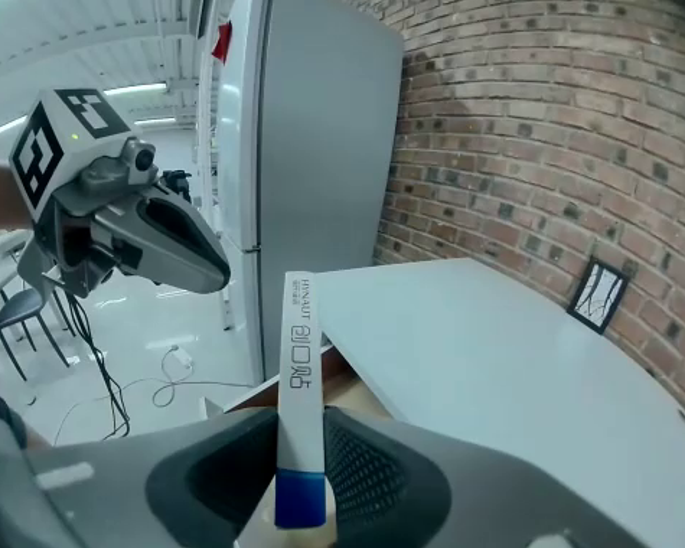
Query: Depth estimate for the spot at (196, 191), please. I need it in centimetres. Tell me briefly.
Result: About 182.3 cm.
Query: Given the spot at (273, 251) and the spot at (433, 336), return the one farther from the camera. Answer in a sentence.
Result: It would be the spot at (273, 251).
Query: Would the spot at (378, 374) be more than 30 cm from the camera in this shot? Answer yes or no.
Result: no
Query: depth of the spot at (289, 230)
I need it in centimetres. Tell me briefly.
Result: Depth: 68.2 cm.
